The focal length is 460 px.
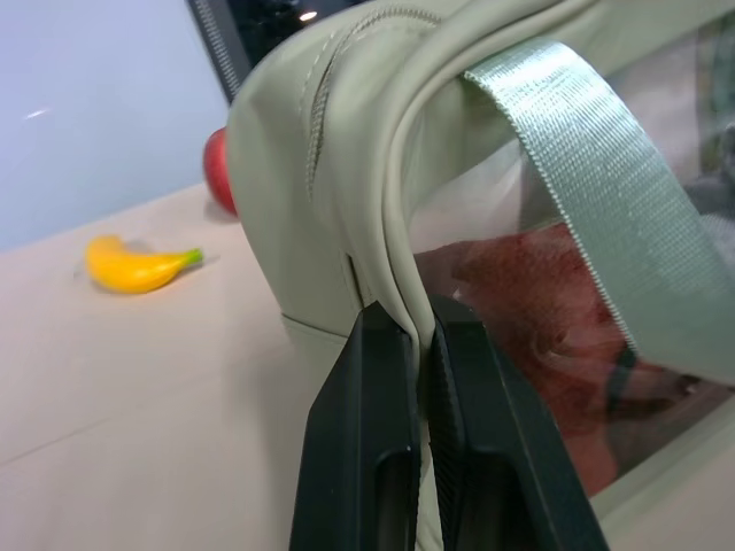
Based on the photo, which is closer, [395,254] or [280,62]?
[395,254]

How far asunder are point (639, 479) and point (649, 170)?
111mm

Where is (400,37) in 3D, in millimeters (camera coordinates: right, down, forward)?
(6, -47, 87)

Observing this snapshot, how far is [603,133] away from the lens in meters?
0.080

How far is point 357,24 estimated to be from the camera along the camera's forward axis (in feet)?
0.299

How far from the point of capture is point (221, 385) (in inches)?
9.77

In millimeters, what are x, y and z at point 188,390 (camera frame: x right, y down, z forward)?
(-100, 63, 251)

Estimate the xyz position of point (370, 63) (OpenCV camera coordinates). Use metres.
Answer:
(0.000, -0.041, 0.086)

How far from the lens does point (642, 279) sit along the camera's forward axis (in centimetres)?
8.7

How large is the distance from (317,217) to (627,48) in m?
0.089

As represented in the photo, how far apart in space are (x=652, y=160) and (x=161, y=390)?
26.0 cm

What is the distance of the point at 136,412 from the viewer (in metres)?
0.247

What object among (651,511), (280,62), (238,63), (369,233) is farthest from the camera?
(238,63)

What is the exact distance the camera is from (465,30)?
0.079m

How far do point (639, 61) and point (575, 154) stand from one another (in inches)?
2.77

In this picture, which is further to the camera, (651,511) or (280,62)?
(651,511)

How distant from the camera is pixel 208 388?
0.816ft

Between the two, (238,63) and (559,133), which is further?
(238,63)

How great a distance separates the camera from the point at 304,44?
98 mm

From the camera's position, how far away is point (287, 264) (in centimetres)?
12.6

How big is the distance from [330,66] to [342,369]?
61 millimetres

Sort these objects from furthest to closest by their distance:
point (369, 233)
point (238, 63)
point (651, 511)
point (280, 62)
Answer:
point (238, 63)
point (651, 511)
point (280, 62)
point (369, 233)
